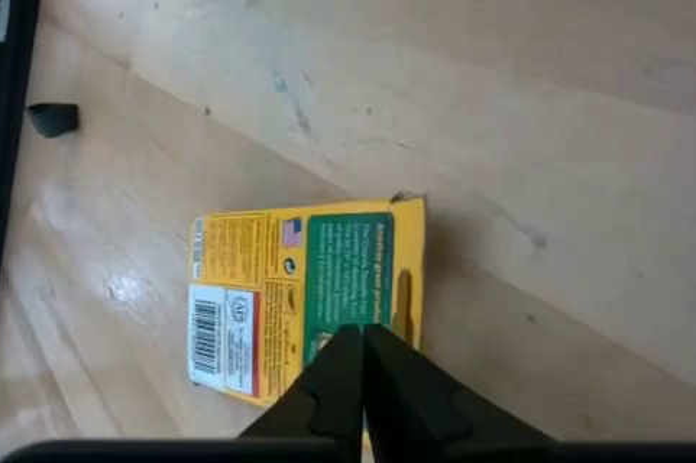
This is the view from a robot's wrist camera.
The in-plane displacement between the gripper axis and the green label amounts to 0.2 centimetres left and 0.8 centimetres up.
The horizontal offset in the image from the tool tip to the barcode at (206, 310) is 4.9 centimetres left.
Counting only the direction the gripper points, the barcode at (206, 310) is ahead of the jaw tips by 5.4 centimetres.
